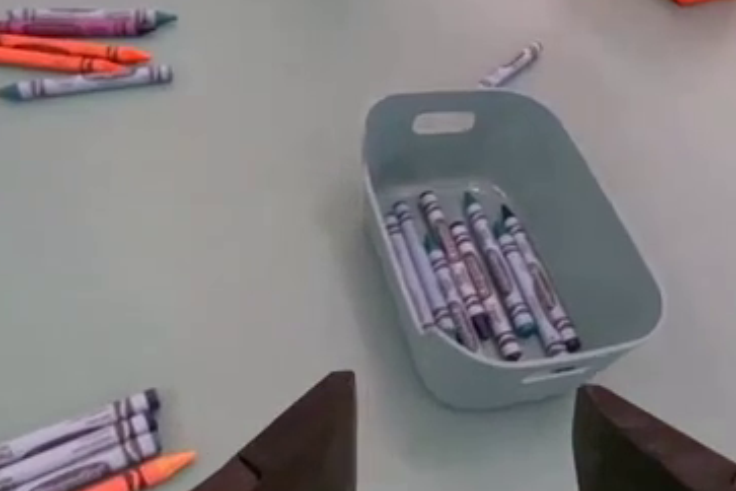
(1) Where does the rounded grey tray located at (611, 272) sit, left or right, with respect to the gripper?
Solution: right
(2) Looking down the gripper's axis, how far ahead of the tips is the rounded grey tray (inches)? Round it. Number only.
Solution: 8
